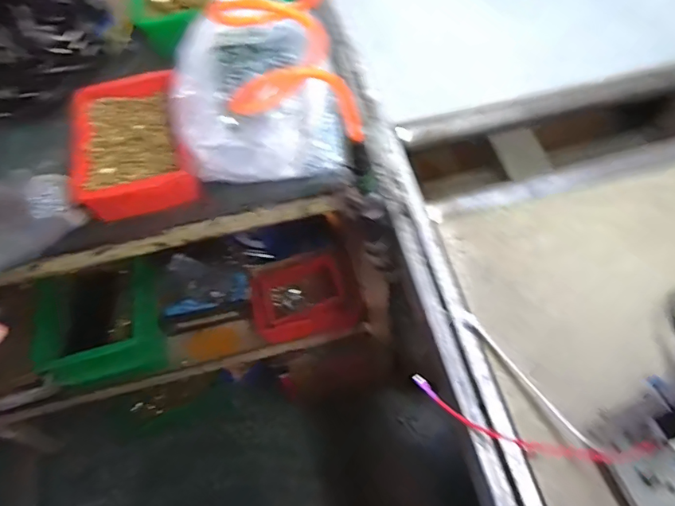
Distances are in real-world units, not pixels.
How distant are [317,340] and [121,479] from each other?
25.15 inches

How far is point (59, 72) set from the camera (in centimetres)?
75.4

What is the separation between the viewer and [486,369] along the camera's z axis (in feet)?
1.67

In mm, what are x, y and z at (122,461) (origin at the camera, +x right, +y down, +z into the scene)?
(-520, 506, 1233)

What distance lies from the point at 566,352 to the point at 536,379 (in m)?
0.04

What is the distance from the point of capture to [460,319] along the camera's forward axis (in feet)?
1.76

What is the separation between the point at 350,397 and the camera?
120.5 centimetres

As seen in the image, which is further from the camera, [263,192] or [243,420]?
[243,420]

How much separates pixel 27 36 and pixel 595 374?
82.8 cm

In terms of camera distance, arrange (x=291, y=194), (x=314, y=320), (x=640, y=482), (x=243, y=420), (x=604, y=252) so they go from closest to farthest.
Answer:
(x=640, y=482)
(x=604, y=252)
(x=291, y=194)
(x=314, y=320)
(x=243, y=420)

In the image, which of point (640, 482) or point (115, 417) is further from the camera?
point (115, 417)

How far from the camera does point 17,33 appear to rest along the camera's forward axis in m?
0.71

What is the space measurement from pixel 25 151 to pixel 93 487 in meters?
0.85

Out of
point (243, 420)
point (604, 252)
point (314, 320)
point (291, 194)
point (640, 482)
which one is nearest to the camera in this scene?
point (640, 482)

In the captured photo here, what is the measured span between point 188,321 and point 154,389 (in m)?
0.43

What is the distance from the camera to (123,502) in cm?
119.5

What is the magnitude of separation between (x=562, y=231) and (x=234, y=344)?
0.66 m

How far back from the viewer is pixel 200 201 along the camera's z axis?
2.155 ft

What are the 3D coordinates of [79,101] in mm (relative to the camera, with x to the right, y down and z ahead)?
(-345, -204, 687)

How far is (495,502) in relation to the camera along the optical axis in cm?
44.5

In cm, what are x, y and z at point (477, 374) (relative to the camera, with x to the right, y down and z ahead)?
(14.6, 12.5, 50.6)

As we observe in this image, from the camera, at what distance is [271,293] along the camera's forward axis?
980 mm

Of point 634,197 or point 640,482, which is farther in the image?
point 634,197
